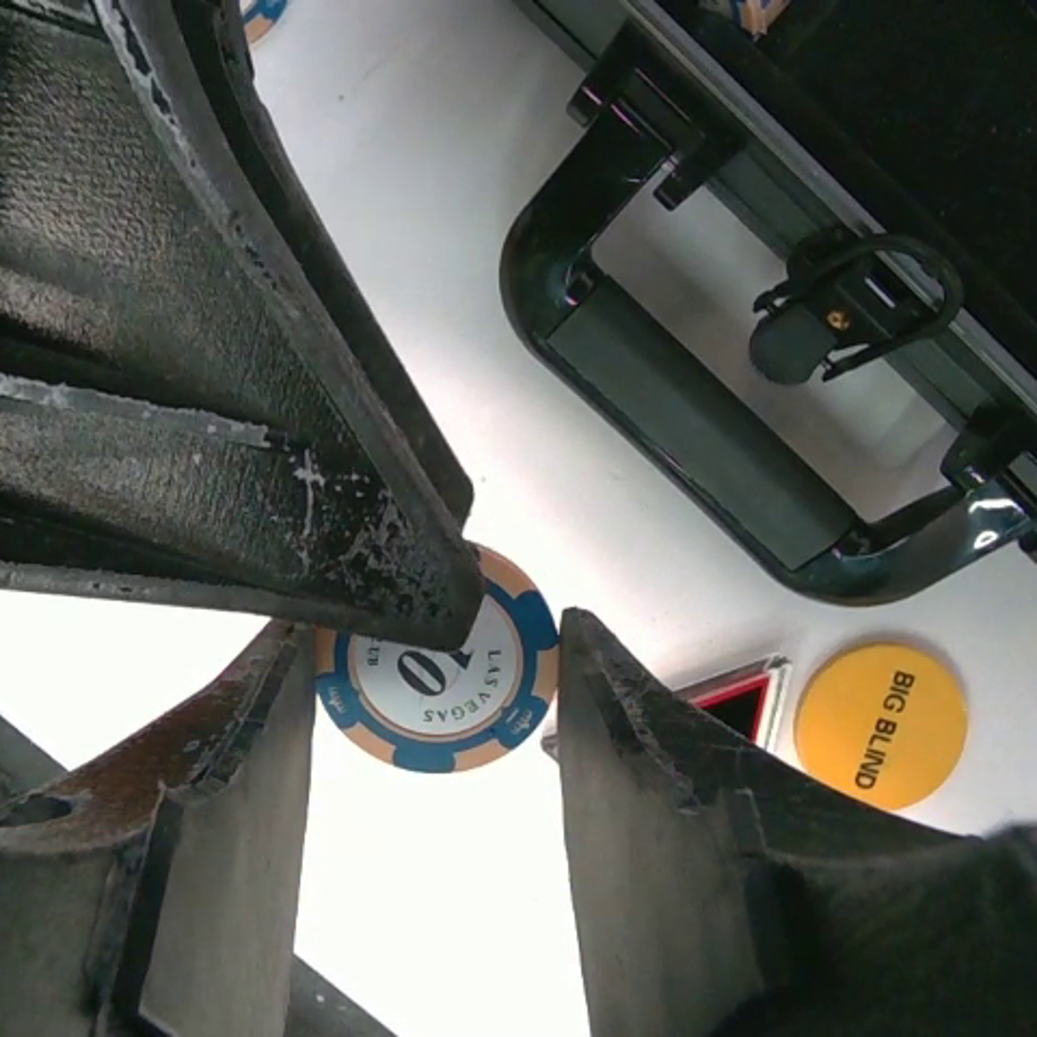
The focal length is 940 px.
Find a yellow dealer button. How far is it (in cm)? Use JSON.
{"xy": [884, 722], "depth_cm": 25.7}
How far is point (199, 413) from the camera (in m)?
0.11
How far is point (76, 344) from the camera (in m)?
0.11
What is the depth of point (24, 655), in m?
0.25
